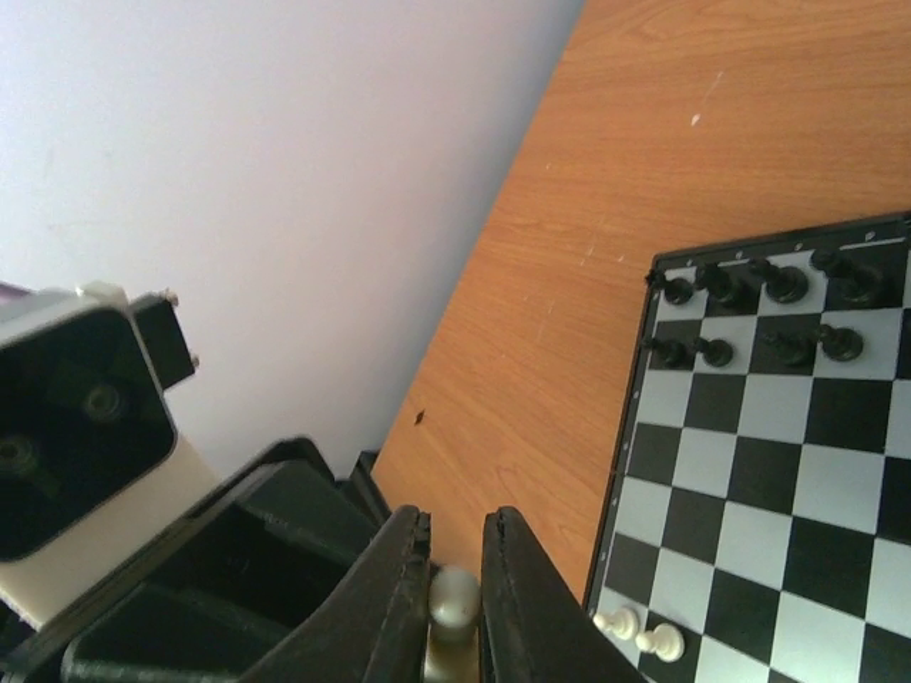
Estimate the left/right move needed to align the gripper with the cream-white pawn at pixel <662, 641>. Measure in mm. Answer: 97 millimetres to the right.
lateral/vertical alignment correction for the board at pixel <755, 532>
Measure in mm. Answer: 135 millimetres to the right / 123 millimetres down.
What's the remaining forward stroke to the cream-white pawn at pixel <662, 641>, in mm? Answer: Approx. 99 millimetres.
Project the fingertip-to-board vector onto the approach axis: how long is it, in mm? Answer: Approx. 116 millimetres.
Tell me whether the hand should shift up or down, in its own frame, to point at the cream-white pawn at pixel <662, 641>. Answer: Down.
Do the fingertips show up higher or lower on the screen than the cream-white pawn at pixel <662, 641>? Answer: Higher.
